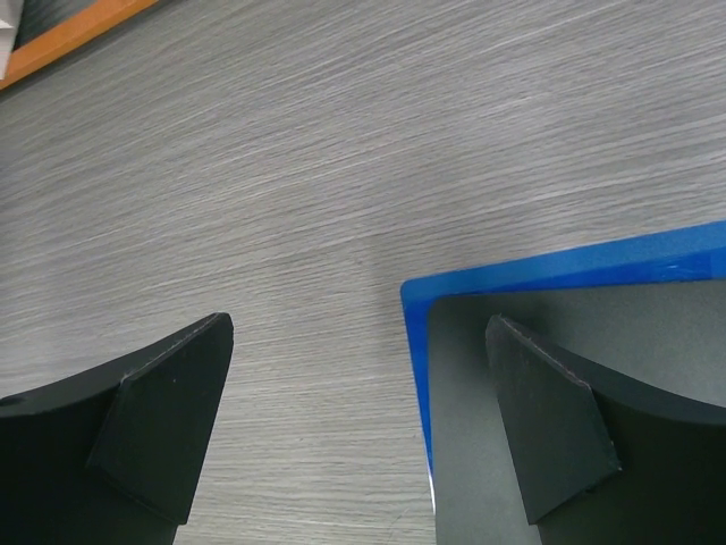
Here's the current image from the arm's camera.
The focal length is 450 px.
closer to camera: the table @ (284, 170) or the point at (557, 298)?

point at (557, 298)

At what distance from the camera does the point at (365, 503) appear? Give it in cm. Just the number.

25.9

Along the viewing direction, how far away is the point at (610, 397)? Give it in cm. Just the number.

8.0

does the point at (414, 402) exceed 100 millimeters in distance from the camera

yep

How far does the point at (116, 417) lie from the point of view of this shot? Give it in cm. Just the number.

8.2

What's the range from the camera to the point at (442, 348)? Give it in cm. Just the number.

24.4

